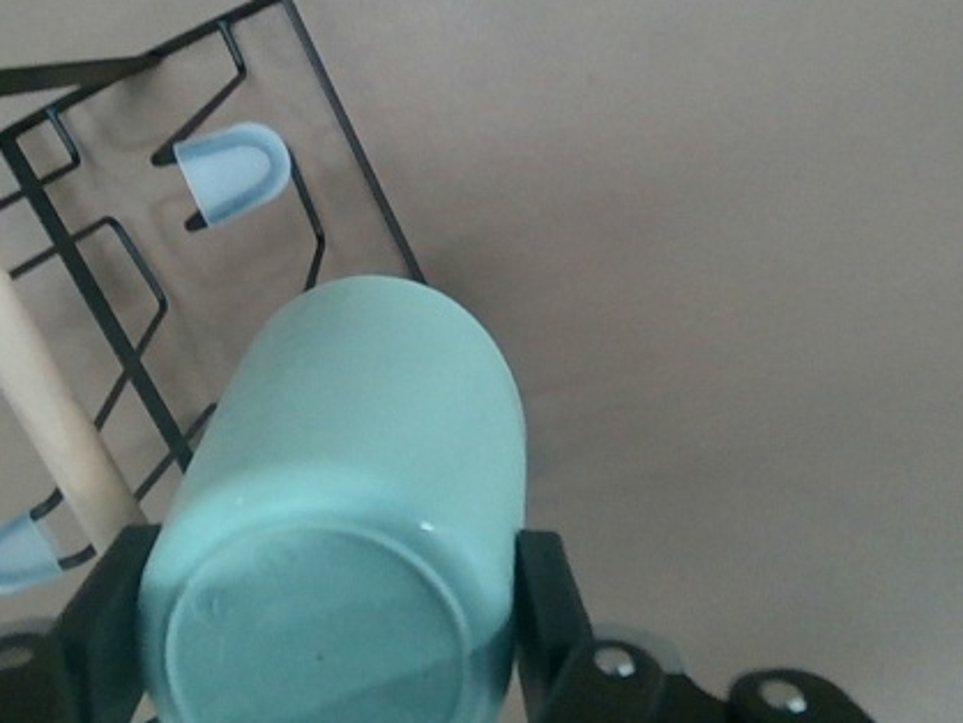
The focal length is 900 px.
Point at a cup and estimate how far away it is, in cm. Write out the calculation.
Position in the image: (323, 599)
Opposite edges: (163, 523), (512, 551)
Size in the image = sqrt((512 - 163)**2 + (551 - 523)**2) = 350 px
Physical size ~ 5.2 cm
Distance from the camera = focal length * physical size / size in the image = 900 * 5.2 / 350 = 13.4 cm
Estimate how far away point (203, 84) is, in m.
0.352
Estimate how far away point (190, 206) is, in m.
0.365
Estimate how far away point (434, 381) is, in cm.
16.1
